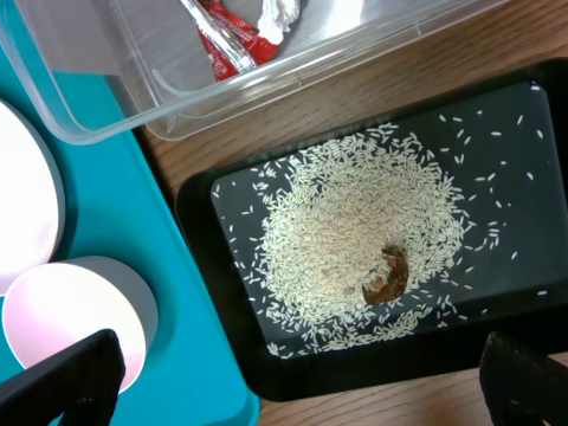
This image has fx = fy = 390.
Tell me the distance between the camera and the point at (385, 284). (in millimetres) ~277 millimetres.
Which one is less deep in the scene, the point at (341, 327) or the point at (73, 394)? The point at (73, 394).
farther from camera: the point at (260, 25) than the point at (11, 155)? Nope.
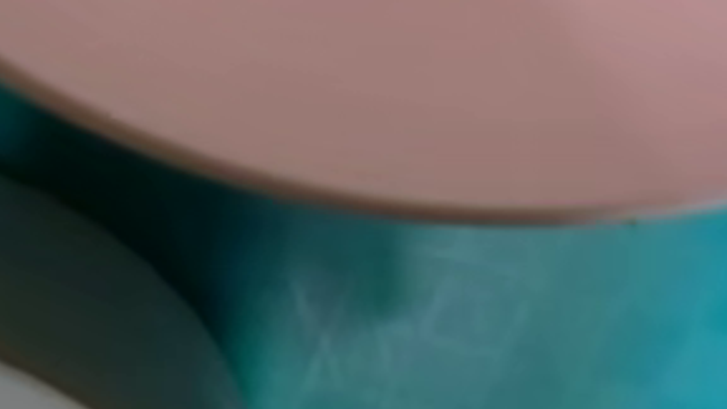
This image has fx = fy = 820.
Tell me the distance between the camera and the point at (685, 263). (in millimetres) ~116 millimetres.
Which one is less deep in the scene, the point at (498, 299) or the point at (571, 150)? The point at (571, 150).
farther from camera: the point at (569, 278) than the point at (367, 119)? Yep.
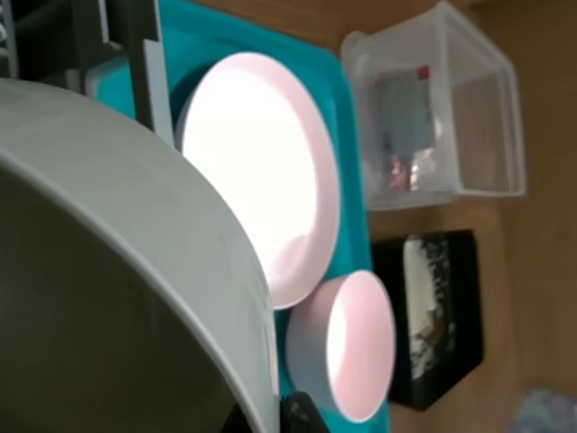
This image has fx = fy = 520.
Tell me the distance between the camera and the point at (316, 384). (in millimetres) ~376 millimetres.
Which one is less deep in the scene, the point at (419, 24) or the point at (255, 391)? The point at (255, 391).
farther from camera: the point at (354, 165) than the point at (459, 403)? Nope.
